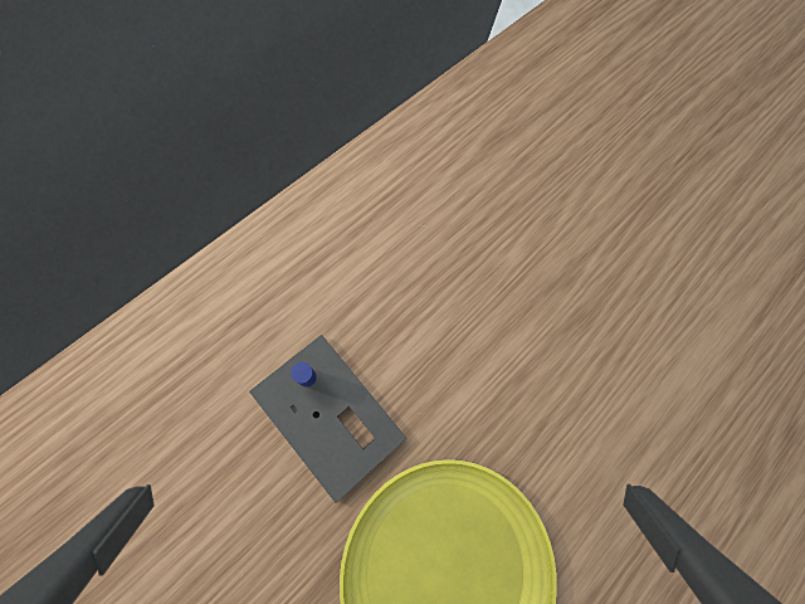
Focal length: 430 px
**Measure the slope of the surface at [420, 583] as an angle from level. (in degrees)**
0

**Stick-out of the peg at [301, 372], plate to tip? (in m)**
0.047

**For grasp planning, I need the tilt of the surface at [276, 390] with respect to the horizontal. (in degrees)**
0

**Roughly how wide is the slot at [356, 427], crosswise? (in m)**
0.016

